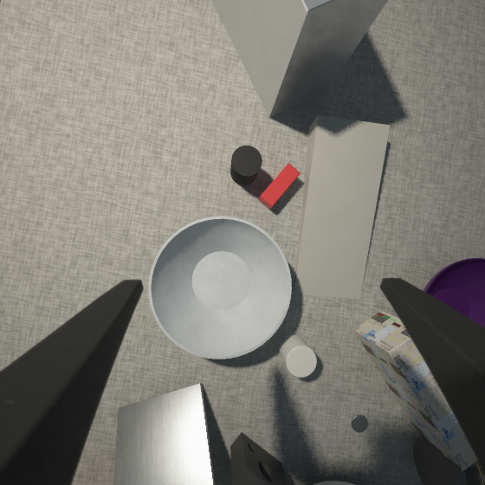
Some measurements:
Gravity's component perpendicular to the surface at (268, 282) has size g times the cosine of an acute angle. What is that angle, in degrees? 52°.
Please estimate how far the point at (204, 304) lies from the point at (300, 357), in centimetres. 12 cm.
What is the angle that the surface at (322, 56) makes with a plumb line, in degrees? 0°.
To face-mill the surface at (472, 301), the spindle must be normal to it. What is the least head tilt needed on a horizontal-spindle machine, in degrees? 61°.
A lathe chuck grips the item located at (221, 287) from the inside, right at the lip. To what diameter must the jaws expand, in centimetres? 14 cm.
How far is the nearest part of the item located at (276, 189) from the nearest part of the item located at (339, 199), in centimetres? 1 cm.
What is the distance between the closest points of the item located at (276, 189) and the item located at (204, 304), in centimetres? 4 cm.
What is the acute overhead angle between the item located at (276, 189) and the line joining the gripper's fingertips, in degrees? 50°.
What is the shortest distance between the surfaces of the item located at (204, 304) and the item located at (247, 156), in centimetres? 5 cm.
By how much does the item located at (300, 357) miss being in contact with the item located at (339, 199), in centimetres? 5 cm.
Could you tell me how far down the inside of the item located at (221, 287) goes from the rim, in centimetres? 5 cm.
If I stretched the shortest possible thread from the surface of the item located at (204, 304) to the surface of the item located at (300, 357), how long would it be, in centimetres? 3 cm.
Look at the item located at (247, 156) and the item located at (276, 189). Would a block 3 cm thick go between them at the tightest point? No.
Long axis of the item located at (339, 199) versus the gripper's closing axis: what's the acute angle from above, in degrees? 84°.
